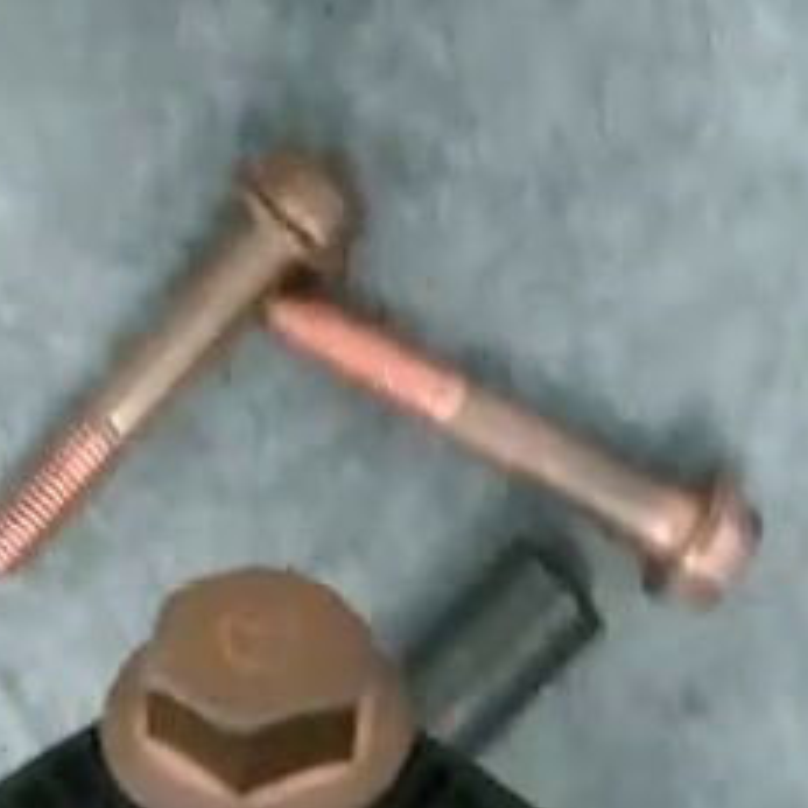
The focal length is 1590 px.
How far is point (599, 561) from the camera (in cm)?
22.6
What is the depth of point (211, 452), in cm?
21.7
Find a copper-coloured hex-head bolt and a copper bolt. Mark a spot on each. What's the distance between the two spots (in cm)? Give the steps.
Copper-coloured hex-head bolt: at (299, 229), depth ≈ 19.4 cm
Copper bolt: at (697, 533), depth ≈ 20.3 cm
Gap across the image ≈ 6.3 cm
Depth gap = 20.3 − 19.4 = 0.9 cm
Total distance = √(gap across the image² + depth gap²) = √(6.3² + 0.9²) = 6.4 cm
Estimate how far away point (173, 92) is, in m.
0.200
